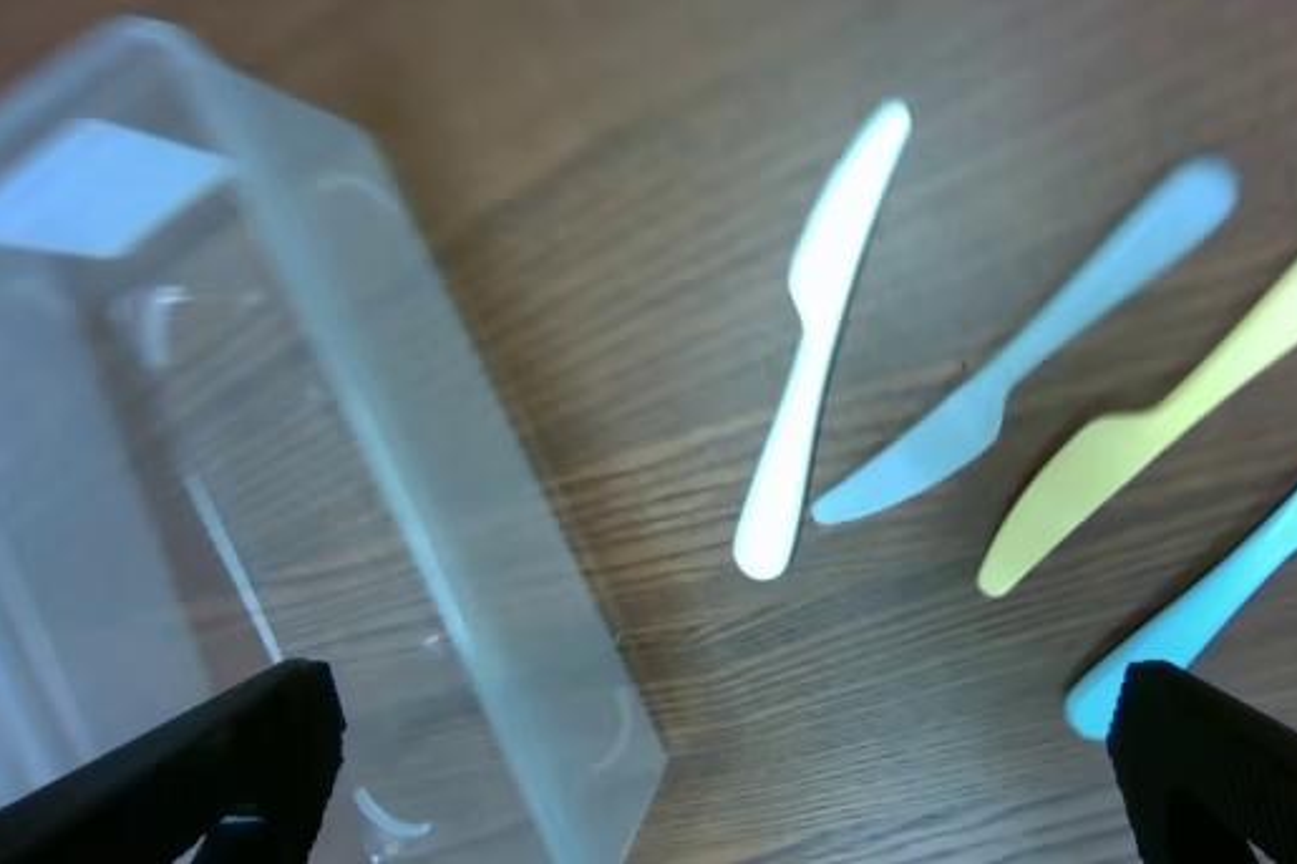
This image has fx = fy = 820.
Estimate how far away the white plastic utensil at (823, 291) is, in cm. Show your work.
Actual size ≈ 17.3 cm
Edges: (745, 573), (873, 114)
Size in the image = √((873 − 745)² + (573 − 114)²) = 477 px
Depth = focal length × actual size / size in the image = 820 × 17.3 / 477 = 29.7 cm
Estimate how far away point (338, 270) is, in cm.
26.4
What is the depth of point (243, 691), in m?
0.082
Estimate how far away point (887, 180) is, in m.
0.286
